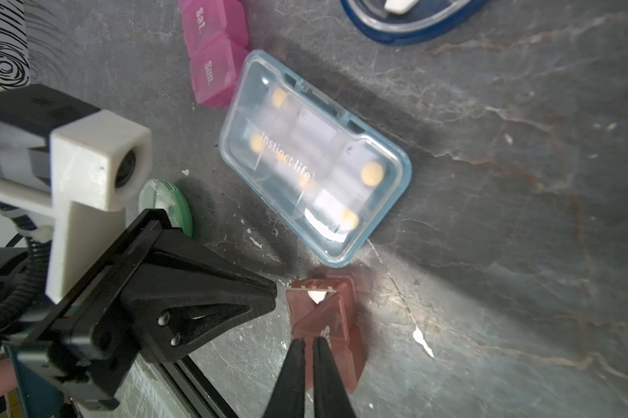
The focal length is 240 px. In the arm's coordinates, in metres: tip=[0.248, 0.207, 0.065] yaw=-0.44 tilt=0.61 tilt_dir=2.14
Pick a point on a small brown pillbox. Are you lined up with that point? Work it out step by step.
Small brown pillbox: pixel (324, 310)
Going straight down, the gripper lands at: (352, 298)
Offset right in the image ≈ -0.013 m
Offset up in the image ≈ -0.007 m
Image right, in the arm's axes = (cos(yaw), sin(yaw)) = (cos(-0.44), sin(-0.44)) = (0.905, -0.426)
Image up, in the arm's axes = (-sin(yaw), cos(yaw)) = (0.426, 0.905)
Move = offset right * image right + offset up * image up = -0.013 * (0.905, -0.426) + (-0.007) * (0.426, 0.905) = (-0.015, -0.001) m
Goal = tip + move = (0.248, 0.207) + (-0.015, -0.001) = (0.233, 0.206) m
Length of the move = sqrt((-0.015)^2 + (-0.001)^2) = 0.015 m
Lined up (within 0.02 m)? 0.015 < 0.02, so yes
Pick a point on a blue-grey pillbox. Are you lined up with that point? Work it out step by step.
Blue-grey pillbox: pixel (313, 173)
Going straight down, the gripper lands at: (352, 298)
Offset right in the image ≈ -0.028 m
Offset up in the image ≈ 0.064 m
Image right, in the arm's axes = (cos(yaw), sin(yaw)) = (cos(-0.44), sin(-0.44)) = (0.905, -0.426)
Image up, in the arm's axes = (-sin(yaw), cos(yaw)) = (0.426, 0.905)
Move = offset right * image right + offset up * image up = -0.028 * (0.905, -0.426) + 0.064 * (0.426, 0.905) = (0.002, 0.070) m
Goal = tip + move = (0.248, 0.207) + (0.002, 0.070) = (0.250, 0.277) m
Length of the move = sqrt(0.002^2 + 0.070^2) = 0.070 m
Lined up (within 0.02 m)? 0.070 >= 0.02, so no
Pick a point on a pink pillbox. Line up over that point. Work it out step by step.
Pink pillbox: pixel (213, 55)
Going straight down, the gripper lands at: (352, 298)
Offset right in the image ≈ -0.092 m
Offset up in the image ≈ 0.132 m
Image right, in the arm's axes = (cos(yaw), sin(yaw)) = (cos(-0.44), sin(-0.44)) = (0.905, -0.426)
Image up, in the arm's axes = (-sin(yaw), cos(yaw)) = (0.426, 0.905)
Move = offset right * image right + offset up * image up = -0.092 * (0.905, -0.426) + 0.132 * (0.426, 0.905) = (-0.027, 0.159) m
Goal = tip + move = (0.248, 0.207) + (-0.027, 0.159) = (0.221, 0.366) m
Length of the move = sqrt((-0.027)^2 + 0.159^2) = 0.161 m
Lined up before moving (within 0.02 m)? 0.161 >= 0.02, so no
